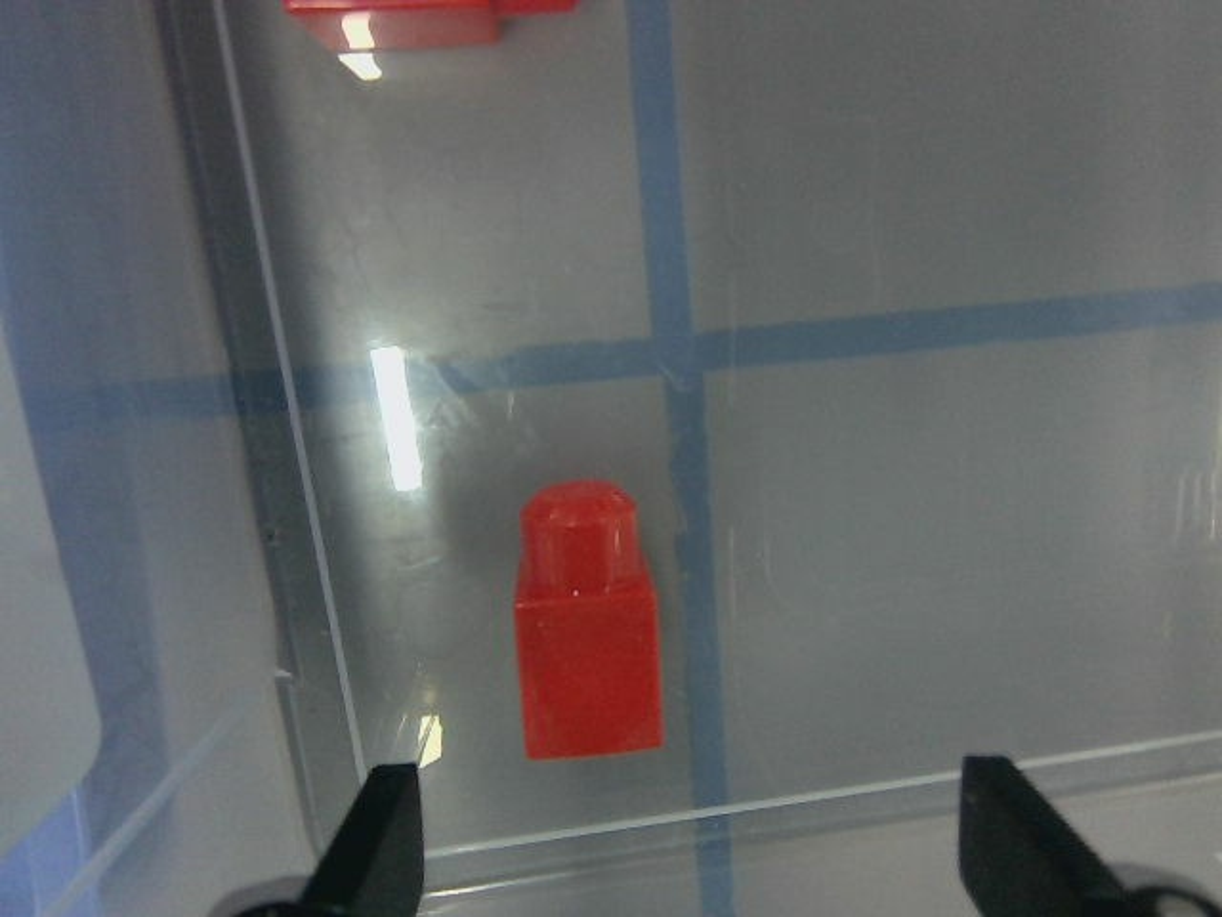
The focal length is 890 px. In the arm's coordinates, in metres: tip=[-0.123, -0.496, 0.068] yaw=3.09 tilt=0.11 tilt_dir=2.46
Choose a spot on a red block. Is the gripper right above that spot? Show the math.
Red block: at (587, 600)
Where the gripper would land: (660, 699)
Offset right in the image ≈ -0.015 m
Offset up in the image ≈ 0.023 m
Image right, in the arm's axes = (cos(yaw), sin(yaw)) = (cos(3.09), sin(3.09)) = (-0.999, 0.052)
Image up, in the arm's axes = (-sin(yaw), cos(yaw)) = (-0.052, -0.999)
Move = offset right × image right + offset up × image up = -0.015 × (-0.999, 0.052) + 0.023 × (-0.052, -0.999) = (0.014, -0.024) m
Goal = tip + move = (-0.123, -0.496) + (0.014, -0.024) = (-0.109, -0.520) m
Distance to move = √(0.014² + (-0.024)²) = 0.028 m
Lined up (within 0.02 m)? 0.028 ≥ 0.02, so no
